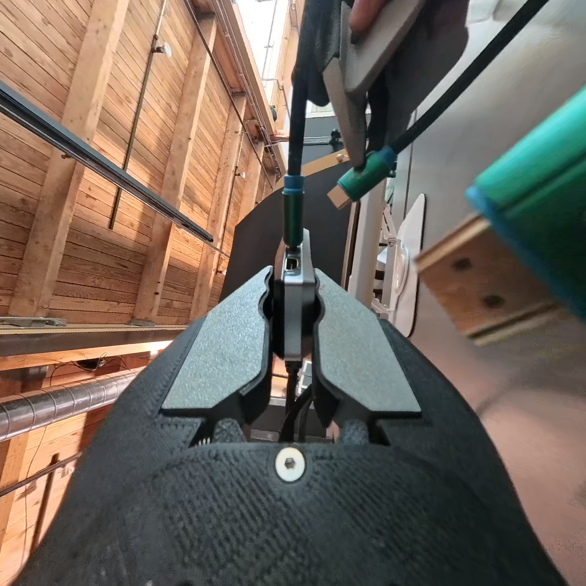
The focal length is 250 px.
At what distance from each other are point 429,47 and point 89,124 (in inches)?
119.86

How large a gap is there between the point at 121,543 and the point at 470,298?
115mm

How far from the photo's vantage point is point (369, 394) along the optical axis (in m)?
0.067

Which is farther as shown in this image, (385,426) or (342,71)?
(342,71)

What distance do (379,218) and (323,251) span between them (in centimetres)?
8.9

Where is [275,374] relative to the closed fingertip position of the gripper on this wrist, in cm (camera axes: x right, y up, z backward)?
(-35.5, -165.6, -482.6)

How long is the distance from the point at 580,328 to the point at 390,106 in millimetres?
158

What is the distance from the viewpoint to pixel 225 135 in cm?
481.2

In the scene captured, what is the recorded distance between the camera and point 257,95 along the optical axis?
489.1 cm

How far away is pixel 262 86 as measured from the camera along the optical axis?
4.796 m

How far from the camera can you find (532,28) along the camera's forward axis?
0.565 ft

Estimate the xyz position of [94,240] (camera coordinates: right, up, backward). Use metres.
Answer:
(-2.094, 0.550, -2.597)

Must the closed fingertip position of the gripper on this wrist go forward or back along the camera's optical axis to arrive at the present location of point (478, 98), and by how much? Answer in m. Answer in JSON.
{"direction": "forward", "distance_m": 0.089}

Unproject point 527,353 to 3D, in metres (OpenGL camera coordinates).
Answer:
(0.132, -0.034, -0.138)

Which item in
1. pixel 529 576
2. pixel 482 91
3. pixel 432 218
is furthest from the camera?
pixel 432 218

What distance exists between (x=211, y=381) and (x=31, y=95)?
3228 mm

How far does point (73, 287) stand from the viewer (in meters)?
2.441

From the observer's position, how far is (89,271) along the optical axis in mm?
2583

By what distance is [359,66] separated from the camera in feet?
0.450

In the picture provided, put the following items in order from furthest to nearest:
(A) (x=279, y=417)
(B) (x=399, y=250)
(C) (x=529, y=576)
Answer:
(A) (x=279, y=417) > (B) (x=399, y=250) > (C) (x=529, y=576)

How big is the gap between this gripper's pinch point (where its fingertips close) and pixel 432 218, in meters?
0.272

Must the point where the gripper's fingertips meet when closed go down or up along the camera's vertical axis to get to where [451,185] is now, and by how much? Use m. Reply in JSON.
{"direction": "up", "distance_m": 0.107}

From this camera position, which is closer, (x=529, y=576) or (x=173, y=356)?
(x=529, y=576)

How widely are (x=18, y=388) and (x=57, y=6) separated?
123.31 inches

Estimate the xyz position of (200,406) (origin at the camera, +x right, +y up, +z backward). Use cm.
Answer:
(-2.4, -3.0, -6.4)

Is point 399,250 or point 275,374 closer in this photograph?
point 399,250

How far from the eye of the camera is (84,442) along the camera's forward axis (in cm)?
277.3
